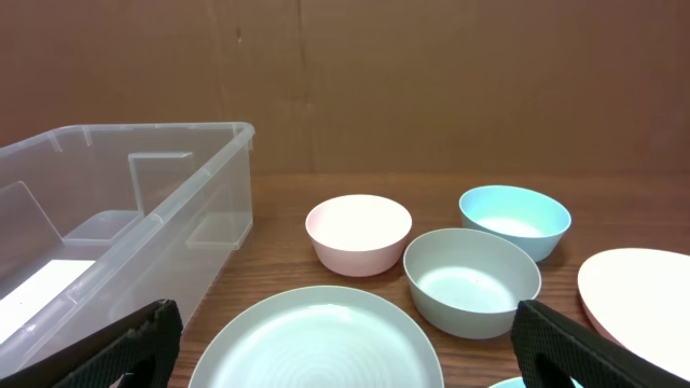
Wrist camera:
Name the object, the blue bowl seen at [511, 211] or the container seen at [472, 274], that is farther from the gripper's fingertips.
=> blue bowl
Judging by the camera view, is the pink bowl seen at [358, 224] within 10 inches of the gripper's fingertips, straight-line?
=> No
